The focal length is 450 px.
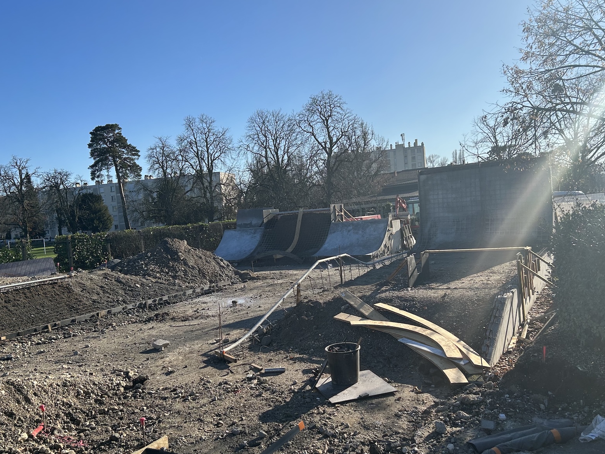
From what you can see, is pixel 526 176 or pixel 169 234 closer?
pixel 526 176

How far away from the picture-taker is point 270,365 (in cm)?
693

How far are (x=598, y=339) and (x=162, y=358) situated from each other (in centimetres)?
669

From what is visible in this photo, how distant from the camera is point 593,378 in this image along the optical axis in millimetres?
5143

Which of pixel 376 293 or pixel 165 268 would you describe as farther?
pixel 165 268

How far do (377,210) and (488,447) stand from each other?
125 feet

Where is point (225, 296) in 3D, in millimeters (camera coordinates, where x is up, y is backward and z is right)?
(-2178, -14075, -2424)

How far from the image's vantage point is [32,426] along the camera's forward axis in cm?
482

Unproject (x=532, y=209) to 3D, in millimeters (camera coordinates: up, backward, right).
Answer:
(590, -14751, 7592)

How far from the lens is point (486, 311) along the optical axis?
286 inches

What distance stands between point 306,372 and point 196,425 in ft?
6.30

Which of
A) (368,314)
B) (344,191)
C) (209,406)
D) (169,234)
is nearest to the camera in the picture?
(209,406)

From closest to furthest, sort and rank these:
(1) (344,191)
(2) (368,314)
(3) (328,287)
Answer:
(2) (368,314) < (3) (328,287) < (1) (344,191)

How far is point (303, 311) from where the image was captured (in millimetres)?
8556

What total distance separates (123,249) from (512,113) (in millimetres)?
18746

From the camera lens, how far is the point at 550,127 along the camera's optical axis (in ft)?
39.3

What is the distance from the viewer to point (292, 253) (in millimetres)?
21092

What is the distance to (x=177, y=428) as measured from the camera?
501cm

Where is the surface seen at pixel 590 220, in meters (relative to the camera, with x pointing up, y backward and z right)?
(0.09, -6.05, 3.92)

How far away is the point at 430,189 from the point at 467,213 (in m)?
1.65

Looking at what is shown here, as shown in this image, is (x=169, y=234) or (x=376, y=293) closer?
(x=376, y=293)

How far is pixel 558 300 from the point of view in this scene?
239 inches

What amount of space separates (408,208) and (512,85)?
3468 centimetres
